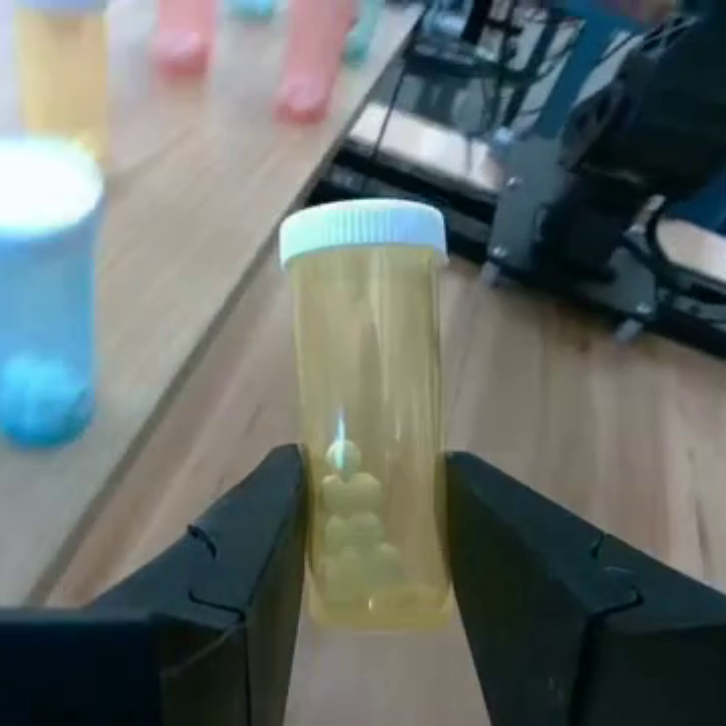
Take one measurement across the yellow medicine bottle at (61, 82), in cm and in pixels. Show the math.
Actual size ≈ 2.3 cm
Endpoints: (21, 82), (105, 82)
Apparent size = 105 - 21 = 84 px
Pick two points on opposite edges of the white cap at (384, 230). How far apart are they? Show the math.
Actual size ≈ 2.6 cm
Endpoints: (279, 234), (444, 228)
Apparent size = sqrt((444 - 279)^2 + (234 - 228)^2) = 165 px
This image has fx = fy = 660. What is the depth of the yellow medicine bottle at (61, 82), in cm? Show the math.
Distance from the camera = focal length * actual size / apparent size = 660 * 2.3 / 84 = 18.1 cm
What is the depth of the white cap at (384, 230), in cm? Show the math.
Distance from the camera = focal length * actual size / apparent size = 660 * 2.6 / 165 = 10.4 cm
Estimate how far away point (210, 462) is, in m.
0.313
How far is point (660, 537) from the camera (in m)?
0.346
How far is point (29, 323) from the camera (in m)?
0.117
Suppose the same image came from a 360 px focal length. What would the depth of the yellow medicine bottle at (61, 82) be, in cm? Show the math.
Distance from the camera = focal length * actual size / apparent size = 360 * 2.3 / 84 = 9.9 cm
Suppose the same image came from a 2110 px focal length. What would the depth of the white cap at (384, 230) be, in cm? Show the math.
Distance from the camera = focal length * actual size / apparent size = 2110 * 2.6 / 165 = 33.2 cm
